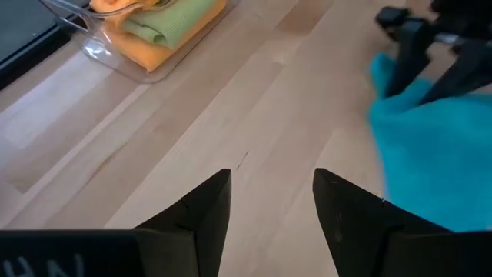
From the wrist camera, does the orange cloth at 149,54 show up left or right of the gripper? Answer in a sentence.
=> For alignment with the orange cloth at 149,54, the direction of travel is left.
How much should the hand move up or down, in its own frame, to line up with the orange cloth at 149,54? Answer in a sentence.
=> The TCP, moving up or down in the tool frame to center on the orange cloth at 149,54, needs to go 5.2 centimeters up.
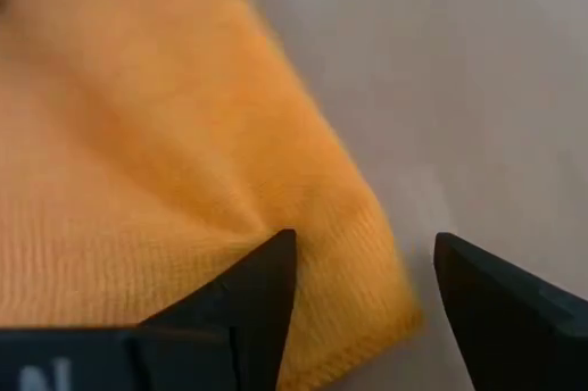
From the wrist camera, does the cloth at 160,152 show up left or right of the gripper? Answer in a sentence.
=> For alignment with the cloth, the direction of travel is left.
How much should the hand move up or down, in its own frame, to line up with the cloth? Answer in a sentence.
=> The TCP, moving up or down in the tool frame to center on the cloth, needs to go 2.5 centimeters up.
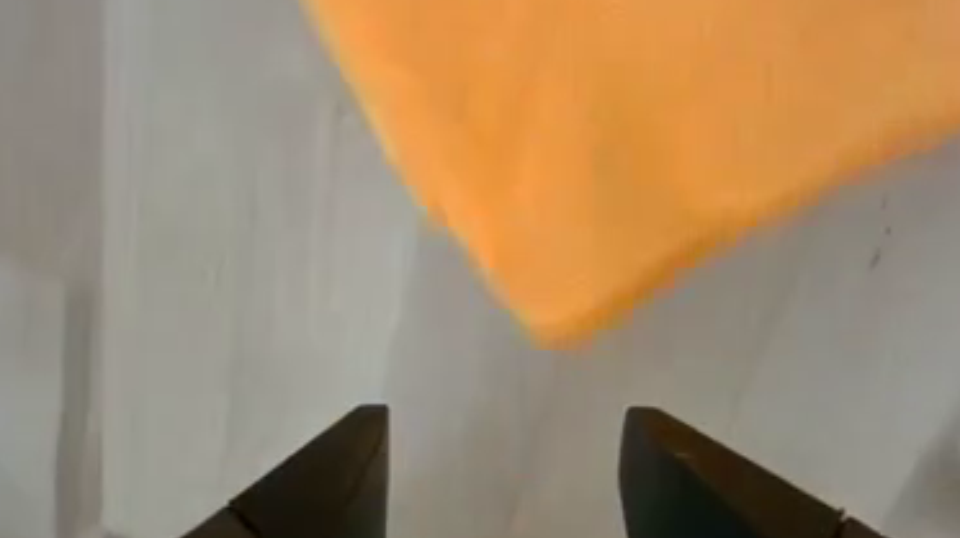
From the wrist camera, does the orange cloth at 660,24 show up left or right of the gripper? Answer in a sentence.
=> For alignment with the orange cloth, the direction of travel is right.
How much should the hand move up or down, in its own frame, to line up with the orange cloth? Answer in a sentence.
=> The TCP, moving up or down in the tool frame to center on the orange cloth, needs to go 5.2 centimeters up.
